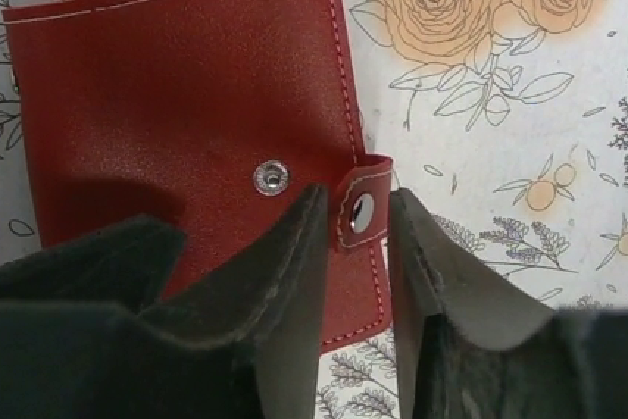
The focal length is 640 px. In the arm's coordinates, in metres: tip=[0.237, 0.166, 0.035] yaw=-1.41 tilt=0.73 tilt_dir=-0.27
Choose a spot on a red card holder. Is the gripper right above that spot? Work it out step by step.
Red card holder: pixel (187, 81)
Where the gripper would land: (339, 186)
Error right in the image ~ -0.035 m
Error up in the image ~ 0.028 m
Image right, in the arm's axes = (cos(yaw), sin(yaw)) = (cos(-1.41), sin(-1.41)) = (0.160, -0.987)
Image up, in the arm's axes = (-sin(yaw), cos(yaw)) = (0.987, 0.160)
Move = error right * image right + error up * image up = -0.035 * (0.160, -0.987) + 0.028 * (0.987, 0.160) = (0.022, 0.039) m
New position = tip + move = (0.237, 0.166) + (0.022, 0.039) = (0.259, 0.205) m
Distance to move = sqrt(0.022**2 + 0.039**2) = 0.045 m
Lined up (within 0.02 m)? 0.045 >= 0.02, so no
